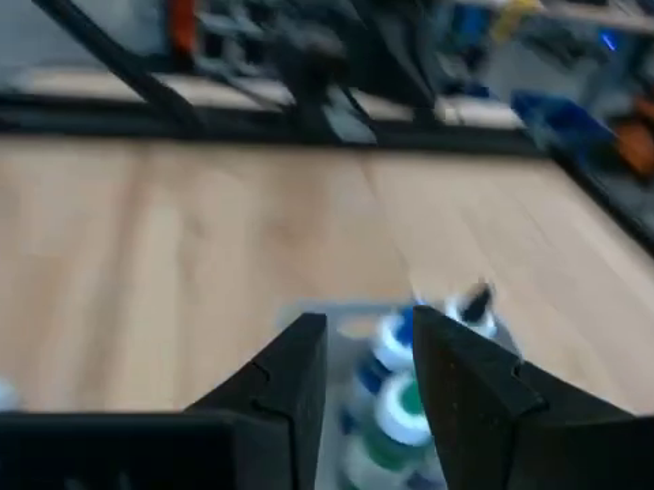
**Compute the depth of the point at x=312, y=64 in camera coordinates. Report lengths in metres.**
0.485 metres

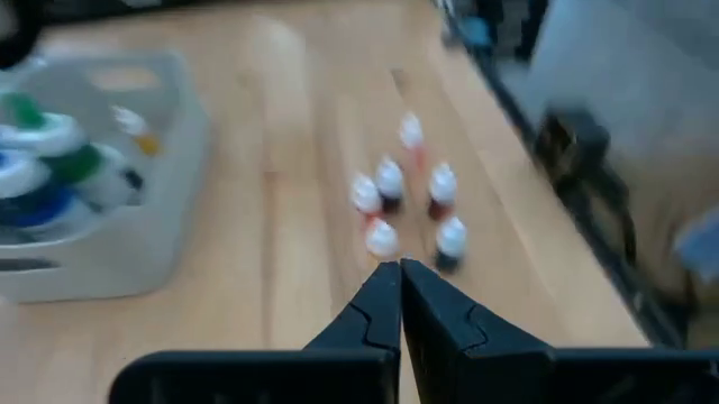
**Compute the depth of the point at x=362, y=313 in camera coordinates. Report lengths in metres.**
0.071 metres

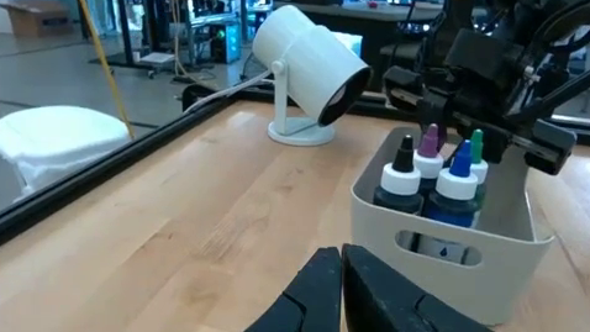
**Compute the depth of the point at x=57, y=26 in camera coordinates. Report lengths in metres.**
4.802 metres

